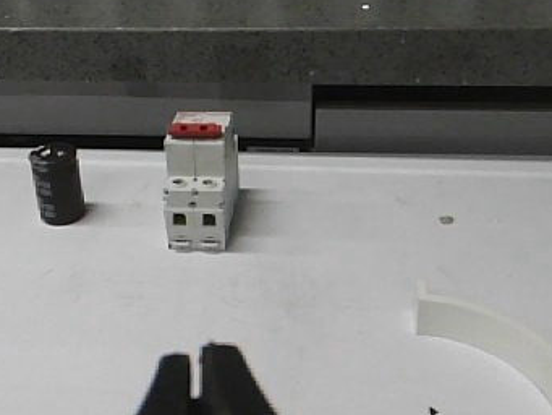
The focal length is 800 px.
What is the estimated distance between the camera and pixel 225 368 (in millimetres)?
106

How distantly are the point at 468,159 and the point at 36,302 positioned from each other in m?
0.314

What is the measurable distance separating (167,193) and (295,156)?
152 millimetres

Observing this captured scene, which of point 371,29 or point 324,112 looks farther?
point 324,112

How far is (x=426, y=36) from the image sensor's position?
1.717 ft

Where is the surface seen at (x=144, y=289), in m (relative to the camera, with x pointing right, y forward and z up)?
(-0.073, 0.439, -0.046)

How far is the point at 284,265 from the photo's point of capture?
1.511 feet

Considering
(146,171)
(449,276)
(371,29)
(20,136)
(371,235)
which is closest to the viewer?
(449,276)

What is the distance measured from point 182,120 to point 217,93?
0.113 m

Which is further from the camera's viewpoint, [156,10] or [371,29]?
[156,10]

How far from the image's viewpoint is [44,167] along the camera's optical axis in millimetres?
477

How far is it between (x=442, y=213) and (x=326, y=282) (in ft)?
0.350

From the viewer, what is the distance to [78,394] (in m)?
0.366

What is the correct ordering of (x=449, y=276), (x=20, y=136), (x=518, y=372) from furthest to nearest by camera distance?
(x=20, y=136) → (x=449, y=276) → (x=518, y=372)

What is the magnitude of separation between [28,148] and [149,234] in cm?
17.2

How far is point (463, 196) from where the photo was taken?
52.8 centimetres

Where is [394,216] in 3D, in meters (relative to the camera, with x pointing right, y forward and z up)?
(0.073, 0.507, -0.005)

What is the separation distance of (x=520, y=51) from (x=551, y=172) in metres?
0.087

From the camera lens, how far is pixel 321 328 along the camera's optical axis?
411mm

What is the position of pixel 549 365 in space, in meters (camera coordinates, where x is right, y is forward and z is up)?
(0.118, 0.366, -0.069)

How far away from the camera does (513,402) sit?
36.7 cm

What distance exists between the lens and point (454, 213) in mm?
510

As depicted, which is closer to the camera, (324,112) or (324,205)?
(324,205)
